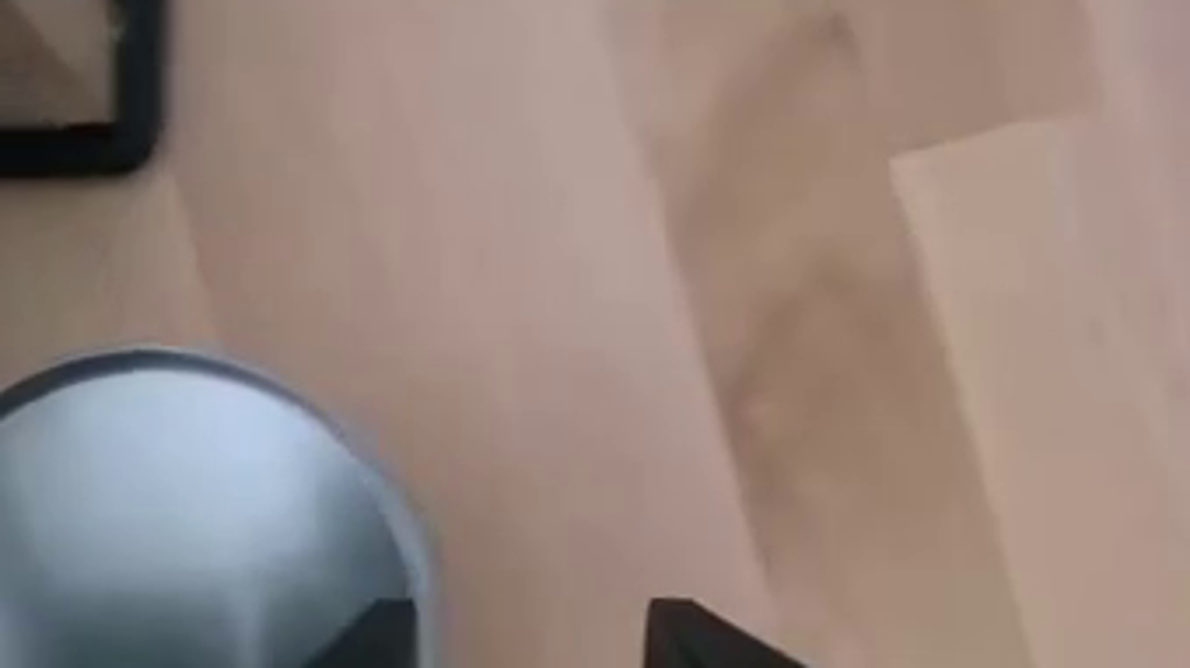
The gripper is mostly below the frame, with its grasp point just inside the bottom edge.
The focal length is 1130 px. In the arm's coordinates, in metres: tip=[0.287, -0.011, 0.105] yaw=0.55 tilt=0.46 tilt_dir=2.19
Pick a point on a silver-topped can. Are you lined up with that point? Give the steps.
Silver-topped can: pixel (120, 620)
Going straight down, the gripper lands at: (514, 617)
Error right in the image ≈ -0.048 m
Error up in the image ≈ 0.002 m
Image right, in the arm's axes = (cos(yaw), sin(yaw)) = (cos(0.55), sin(0.55)) = (0.853, 0.523)
Image up, in the arm's axes = (-sin(yaw), cos(yaw)) = (-0.523, 0.853)
Move = error right · image right + error up · image up = -0.048 · (0.853, 0.523) + 0.002 · (-0.523, 0.853) = (-0.042, -0.023) m
Target = tip + move = (0.287, -0.011) + (-0.042, -0.023) = (0.245, -0.034) m
Distance to move = √((-0.042)² + (-0.023)²) = 0.048 m
Lined up (within 0.02 m)? 0.048 ≥ 0.02, so no
